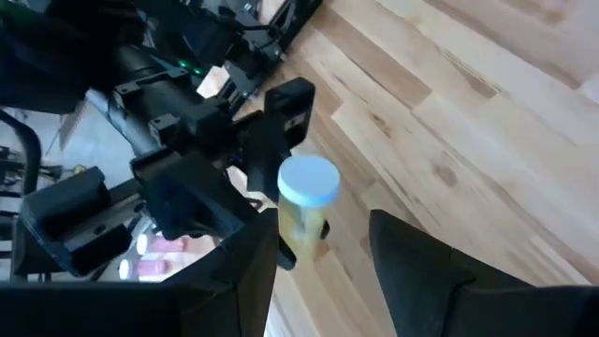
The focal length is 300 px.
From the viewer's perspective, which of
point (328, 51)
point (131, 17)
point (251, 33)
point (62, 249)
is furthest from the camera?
point (251, 33)

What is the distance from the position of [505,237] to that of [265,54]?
51.1cm

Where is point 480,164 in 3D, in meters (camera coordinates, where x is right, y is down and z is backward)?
(0.218, -0.008, -0.367)

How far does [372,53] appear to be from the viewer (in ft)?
1.592

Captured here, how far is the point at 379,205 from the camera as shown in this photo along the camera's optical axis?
1.424ft

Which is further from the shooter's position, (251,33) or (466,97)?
(251,33)

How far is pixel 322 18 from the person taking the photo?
56.8cm

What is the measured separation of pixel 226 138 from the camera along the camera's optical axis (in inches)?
6.88

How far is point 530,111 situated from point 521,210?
114 millimetres

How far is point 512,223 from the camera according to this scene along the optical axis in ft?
1.109

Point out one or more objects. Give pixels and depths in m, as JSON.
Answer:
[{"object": "white cap", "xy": [310, 178], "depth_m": 0.130}]

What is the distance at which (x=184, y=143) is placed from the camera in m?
0.164

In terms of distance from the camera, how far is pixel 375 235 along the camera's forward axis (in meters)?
0.099

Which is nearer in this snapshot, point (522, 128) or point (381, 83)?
point (522, 128)

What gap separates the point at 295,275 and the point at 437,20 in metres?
0.443

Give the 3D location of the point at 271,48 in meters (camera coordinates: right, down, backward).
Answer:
(-0.058, -0.244, -0.599)

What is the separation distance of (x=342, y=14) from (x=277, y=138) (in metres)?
0.457

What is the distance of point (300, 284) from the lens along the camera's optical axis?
489 millimetres
